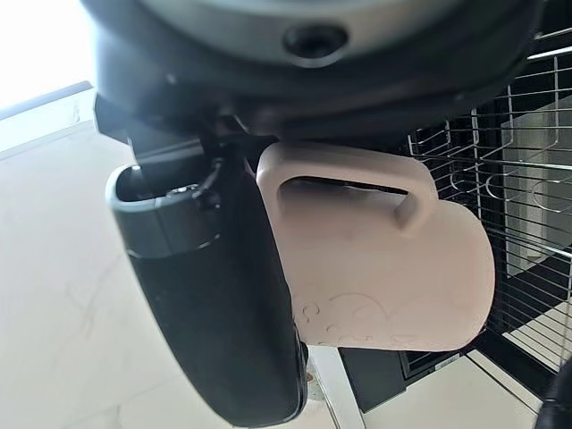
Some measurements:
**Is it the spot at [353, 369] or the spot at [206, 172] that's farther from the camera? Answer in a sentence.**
That would be the spot at [353, 369].

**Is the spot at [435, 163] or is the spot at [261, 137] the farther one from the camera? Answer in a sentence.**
My answer is the spot at [435, 163].

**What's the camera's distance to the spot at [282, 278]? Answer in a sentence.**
The depth is 0.071 metres.

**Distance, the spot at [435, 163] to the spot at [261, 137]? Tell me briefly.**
Looks like 0.393 metres.

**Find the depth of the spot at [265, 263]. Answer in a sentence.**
The camera is 0.062 metres from the spot at [265, 263].

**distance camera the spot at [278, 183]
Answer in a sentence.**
I'd say 0.080 metres.

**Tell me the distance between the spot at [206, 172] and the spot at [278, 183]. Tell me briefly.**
Somewhere around 0.030 metres.

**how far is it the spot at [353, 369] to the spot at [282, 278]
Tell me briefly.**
Around 0.475 metres.

